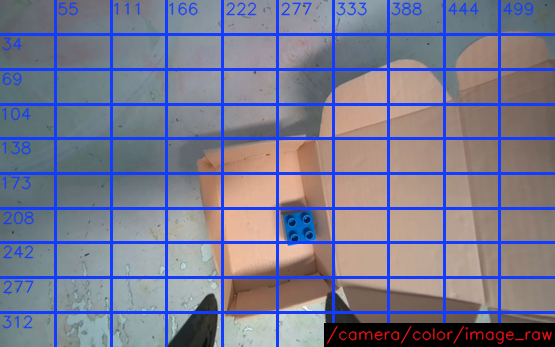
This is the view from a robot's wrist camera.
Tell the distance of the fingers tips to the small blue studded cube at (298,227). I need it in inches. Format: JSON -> {"result_in": 4.8}
